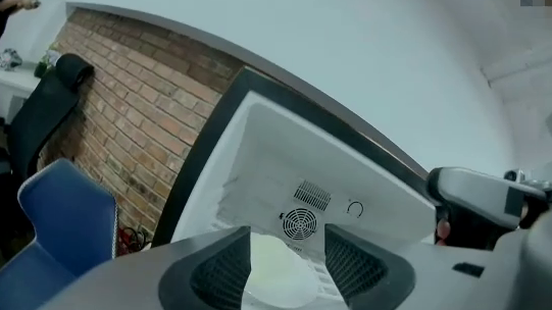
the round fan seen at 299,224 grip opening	3.2 inches
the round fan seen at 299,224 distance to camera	13.4 inches
